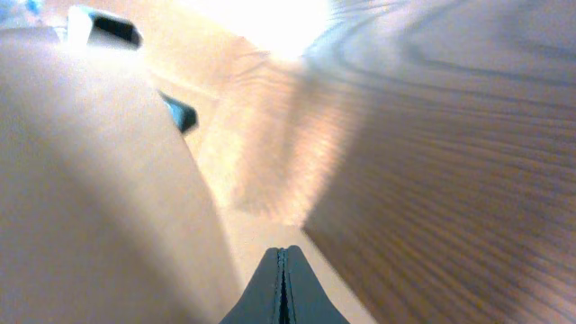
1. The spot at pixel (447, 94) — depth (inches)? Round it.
About 8 in.
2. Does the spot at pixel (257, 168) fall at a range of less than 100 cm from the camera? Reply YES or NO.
YES
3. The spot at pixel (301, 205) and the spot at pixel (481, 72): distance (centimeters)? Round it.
Close to 20 cm.
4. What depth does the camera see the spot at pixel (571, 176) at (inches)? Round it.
About 5 in from the camera.
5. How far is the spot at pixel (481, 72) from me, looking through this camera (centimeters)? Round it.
18 cm or so.
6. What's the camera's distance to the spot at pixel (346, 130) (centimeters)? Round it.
29 cm.
